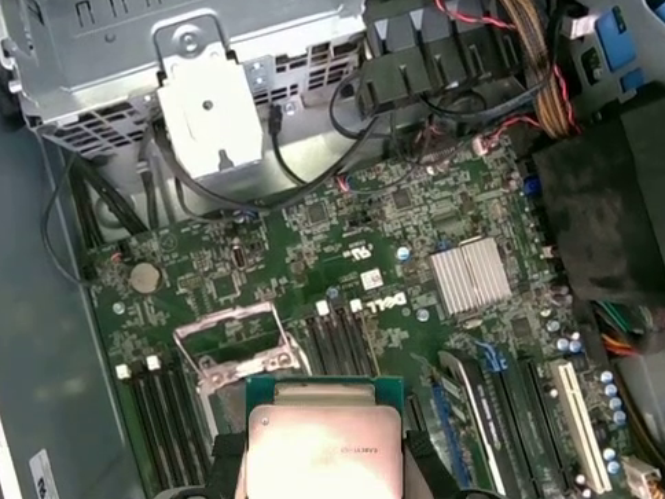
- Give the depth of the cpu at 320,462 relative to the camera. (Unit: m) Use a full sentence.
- In this image, the depth of the cpu at 320,462 is roughly 0.148 metres.
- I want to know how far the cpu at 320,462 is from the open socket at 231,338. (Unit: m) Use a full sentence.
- Measured in 3D, the distance from the cpu at 320,462 to the open socket at 231,338 is 0.225 metres.
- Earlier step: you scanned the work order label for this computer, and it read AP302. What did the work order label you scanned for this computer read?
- The work order label read AP302.
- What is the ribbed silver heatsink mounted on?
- The ribbed silver heatsink is mounted on the green motherboard.
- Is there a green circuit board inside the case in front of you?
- Yes, there is.
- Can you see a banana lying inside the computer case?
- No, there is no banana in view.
